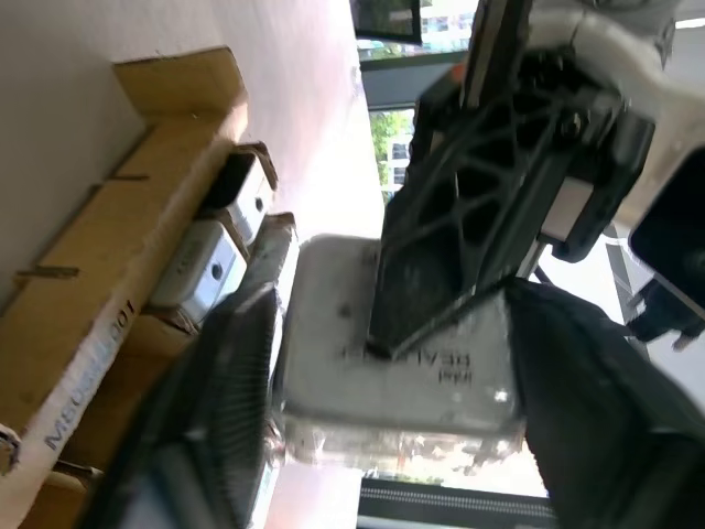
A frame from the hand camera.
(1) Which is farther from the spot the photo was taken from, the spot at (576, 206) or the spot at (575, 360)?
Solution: The spot at (576, 206).
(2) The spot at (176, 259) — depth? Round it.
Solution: Around 15 cm.
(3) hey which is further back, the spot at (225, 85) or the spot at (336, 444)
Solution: The spot at (225, 85).
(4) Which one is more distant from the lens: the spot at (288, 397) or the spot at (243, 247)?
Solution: The spot at (243, 247).
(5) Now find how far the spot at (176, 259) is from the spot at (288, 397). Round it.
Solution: Around 8 cm.
